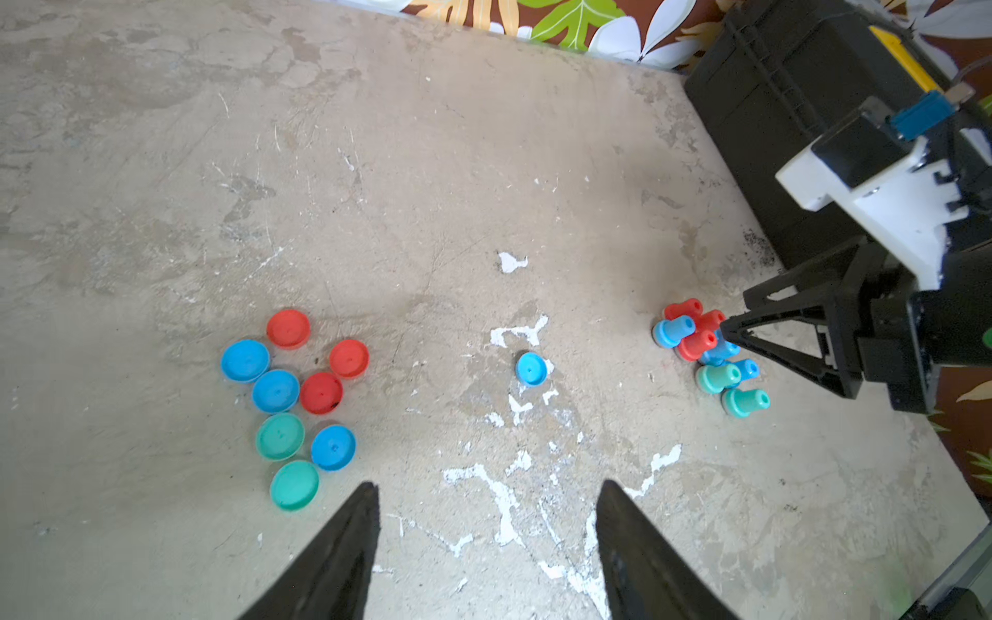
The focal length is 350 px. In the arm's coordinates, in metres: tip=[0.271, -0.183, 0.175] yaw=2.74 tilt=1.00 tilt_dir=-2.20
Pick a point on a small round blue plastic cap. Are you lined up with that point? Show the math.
Small round blue plastic cap: at (246, 356)
Where the gripper would land if lowered straight down: (409, 501)
Error right in the picture ≈ -0.113 m
Error up in the picture ≈ 0.078 m
Picture right, in the arm's axes = (cos(yaw), sin(yaw)) = (cos(2.74), sin(2.74)) = (-0.920, 0.391)
Picture up, in the arm's axes = (-sin(yaw), cos(yaw)) = (-0.391, -0.920)
Move = error right × picture right + error up × picture up = -0.113 × (-0.920, 0.391) + 0.078 × (-0.391, -0.920) = (0.073, -0.116) m
Goal = tip + move = (0.271, -0.183) + (0.073, -0.116) = (0.344, -0.299) m
Length of the move = √(0.073² + (-0.116)²) = 0.137 m
Lined up (within 0.02 m)? 0.137 ≥ 0.02, so no
